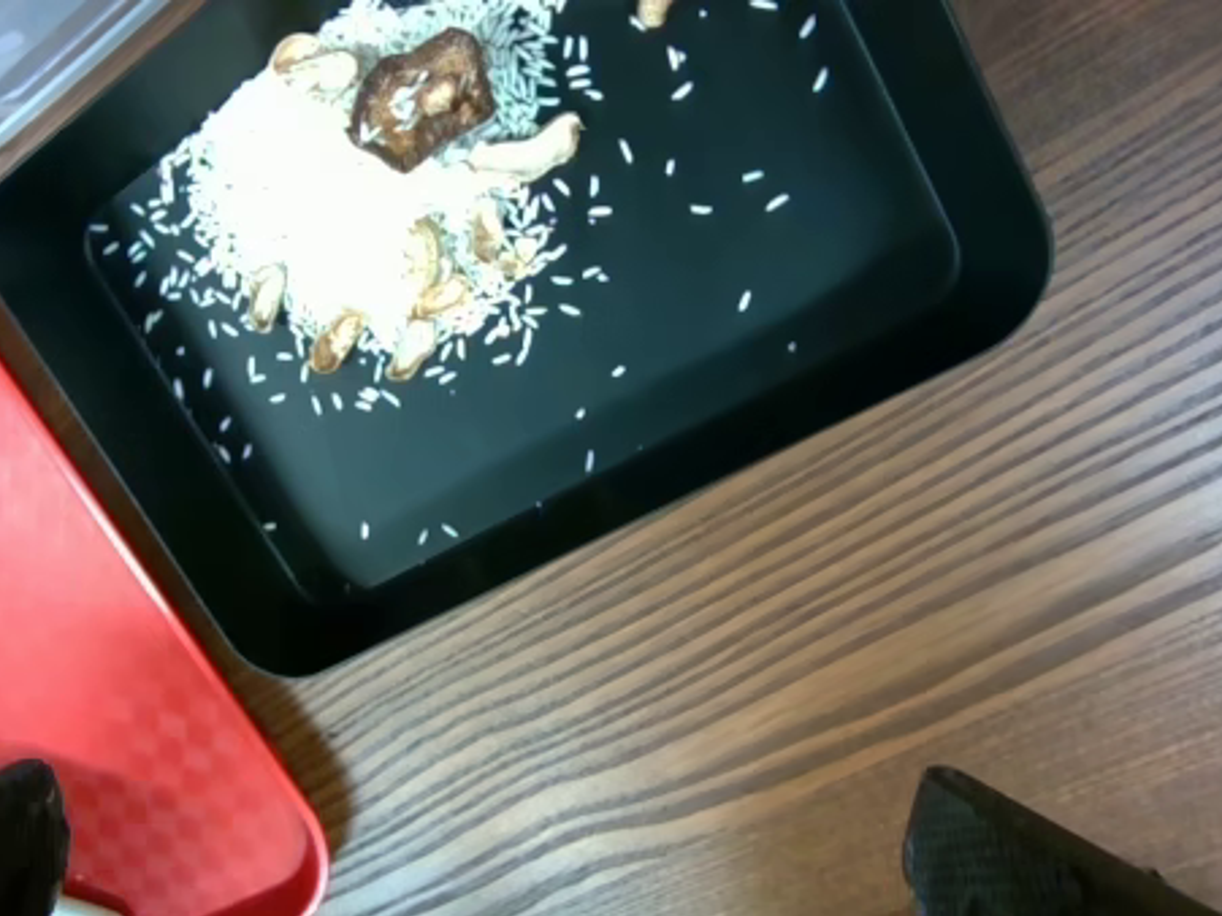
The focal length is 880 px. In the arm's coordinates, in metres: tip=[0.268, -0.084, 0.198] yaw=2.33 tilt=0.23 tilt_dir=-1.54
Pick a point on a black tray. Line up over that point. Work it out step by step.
Black tray: at (892, 269)
Where the gripper would land: (596, 427)
Gap right in the image ≈ 0.085 m
Gap up in the image ≈ 0.052 m
Image right, in the arm's axes = (cos(yaw), sin(yaw)) = (cos(2.33), sin(2.33)) = (-0.688, 0.725)
Image up, in the arm's axes = (-sin(yaw), cos(yaw)) = (-0.725, -0.688)
Move = gap right × image right + gap up × image up = 0.085 × (-0.688, 0.725) + 0.052 × (-0.725, -0.688) = (-0.096, 0.026) m
Goal = tip + move = (0.268, -0.084) + (-0.096, 0.026) = (0.172, -0.058) m
Length of the move = √((-0.096)² + 0.026²) = 0.099 m
Already lined up (within 0.02 m)? 0.099 ≥ 0.02, so no
